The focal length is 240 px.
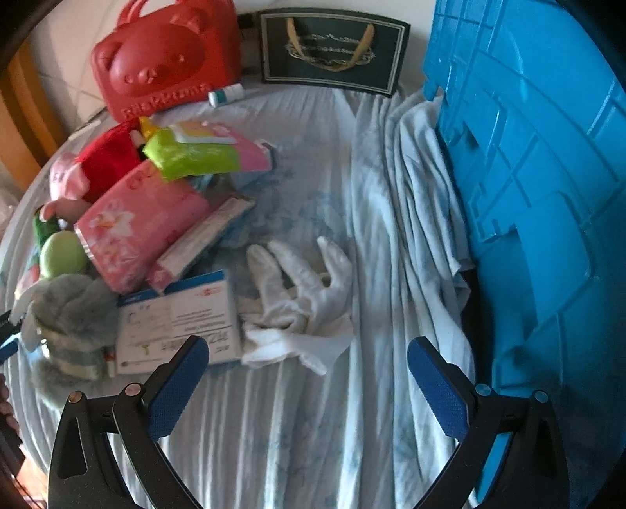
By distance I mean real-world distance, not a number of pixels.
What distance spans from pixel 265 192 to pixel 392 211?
13.2 centimetres

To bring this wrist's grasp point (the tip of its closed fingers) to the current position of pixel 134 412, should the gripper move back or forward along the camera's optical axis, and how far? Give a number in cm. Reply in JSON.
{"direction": "back", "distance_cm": 7.8}

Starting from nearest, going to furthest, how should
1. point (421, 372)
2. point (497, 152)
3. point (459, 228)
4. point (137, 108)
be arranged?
1. point (421, 372)
2. point (497, 152)
3. point (459, 228)
4. point (137, 108)

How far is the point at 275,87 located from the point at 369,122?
22.4cm

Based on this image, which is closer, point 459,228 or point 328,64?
point 459,228

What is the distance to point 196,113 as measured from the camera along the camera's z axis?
34.2 cm

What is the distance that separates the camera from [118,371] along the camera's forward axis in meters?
0.147

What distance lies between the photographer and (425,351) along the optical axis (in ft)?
0.304

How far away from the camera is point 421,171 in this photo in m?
0.245

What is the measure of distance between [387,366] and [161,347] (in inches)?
6.89

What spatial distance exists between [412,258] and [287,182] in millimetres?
153

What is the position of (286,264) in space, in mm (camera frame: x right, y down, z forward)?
(-18, -1, 200)

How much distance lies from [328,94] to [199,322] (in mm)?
430

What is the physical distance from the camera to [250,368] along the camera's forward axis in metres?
0.169

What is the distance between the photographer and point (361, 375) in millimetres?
160

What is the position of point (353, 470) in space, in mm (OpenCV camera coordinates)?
(33, 149, 127)

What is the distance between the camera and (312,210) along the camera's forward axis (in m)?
0.233

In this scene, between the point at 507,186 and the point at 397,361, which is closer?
the point at 507,186

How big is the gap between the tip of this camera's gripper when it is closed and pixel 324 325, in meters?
0.051

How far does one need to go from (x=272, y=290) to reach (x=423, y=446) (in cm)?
17.5

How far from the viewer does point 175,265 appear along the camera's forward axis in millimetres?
178

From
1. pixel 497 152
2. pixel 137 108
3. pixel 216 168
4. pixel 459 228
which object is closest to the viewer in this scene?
pixel 497 152

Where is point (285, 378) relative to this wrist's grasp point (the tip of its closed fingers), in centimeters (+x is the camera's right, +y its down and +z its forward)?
(-1.8, 4.7, 3.6)

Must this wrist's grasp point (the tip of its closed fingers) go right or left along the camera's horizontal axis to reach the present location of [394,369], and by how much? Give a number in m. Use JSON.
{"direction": "right", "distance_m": 0.063}

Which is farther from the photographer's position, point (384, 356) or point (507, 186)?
point (384, 356)

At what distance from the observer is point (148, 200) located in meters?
0.176

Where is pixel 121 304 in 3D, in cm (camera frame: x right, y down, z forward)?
(-16.9, 3.5, 16.8)
